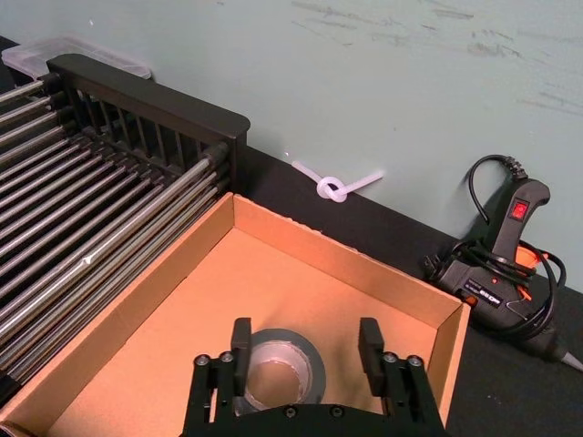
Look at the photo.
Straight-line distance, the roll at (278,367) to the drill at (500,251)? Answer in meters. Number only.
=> 0.179
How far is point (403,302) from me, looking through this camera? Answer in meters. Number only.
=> 0.276
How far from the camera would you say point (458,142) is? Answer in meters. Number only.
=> 0.283
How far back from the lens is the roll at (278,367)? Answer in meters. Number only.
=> 0.246
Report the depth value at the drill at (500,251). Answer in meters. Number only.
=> 0.258
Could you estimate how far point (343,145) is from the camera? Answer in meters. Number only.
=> 0.344
